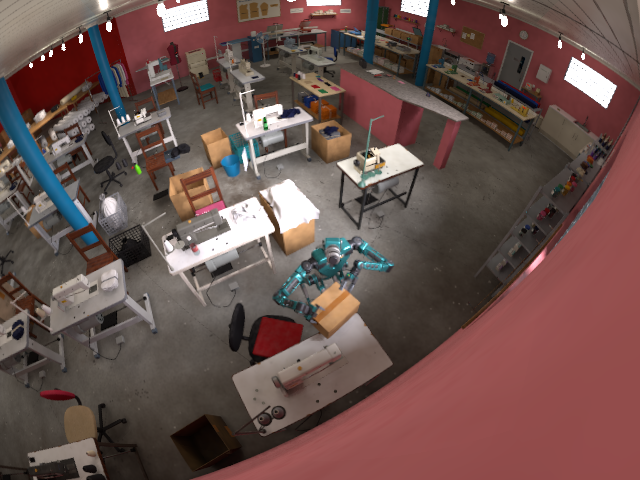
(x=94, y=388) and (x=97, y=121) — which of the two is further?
(x=97, y=121)

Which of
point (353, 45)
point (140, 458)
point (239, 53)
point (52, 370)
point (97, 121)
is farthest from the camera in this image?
point (353, 45)

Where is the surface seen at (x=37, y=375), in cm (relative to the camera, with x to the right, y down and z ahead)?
(-373.0, 178.9, 203.5)

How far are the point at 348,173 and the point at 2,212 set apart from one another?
6.989m

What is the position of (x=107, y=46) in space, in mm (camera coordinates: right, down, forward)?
(-6559, -5972, 5430)

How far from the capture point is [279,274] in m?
3.150

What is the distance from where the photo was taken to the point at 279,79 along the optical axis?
6.786 m

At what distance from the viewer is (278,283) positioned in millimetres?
3080

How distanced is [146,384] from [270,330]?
159.9cm

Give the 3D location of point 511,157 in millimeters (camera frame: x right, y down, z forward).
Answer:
(4083, -1759, 4858)

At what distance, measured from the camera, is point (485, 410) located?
0.225 feet

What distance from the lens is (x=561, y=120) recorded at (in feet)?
16.533

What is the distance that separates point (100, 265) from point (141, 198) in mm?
1666

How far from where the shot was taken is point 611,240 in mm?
90

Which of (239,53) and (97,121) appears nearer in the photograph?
(97,121)

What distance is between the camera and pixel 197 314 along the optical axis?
2.812 m

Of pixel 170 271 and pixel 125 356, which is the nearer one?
pixel 170 271

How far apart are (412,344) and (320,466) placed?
9.289 ft

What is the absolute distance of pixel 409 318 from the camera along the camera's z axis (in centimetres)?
282.9

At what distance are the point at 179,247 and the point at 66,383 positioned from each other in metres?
2.510

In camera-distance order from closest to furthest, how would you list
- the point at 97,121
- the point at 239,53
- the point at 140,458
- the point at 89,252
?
the point at 140,458 → the point at 89,252 → the point at 97,121 → the point at 239,53

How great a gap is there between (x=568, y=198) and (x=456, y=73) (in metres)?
5.279

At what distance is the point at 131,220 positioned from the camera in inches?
143.30
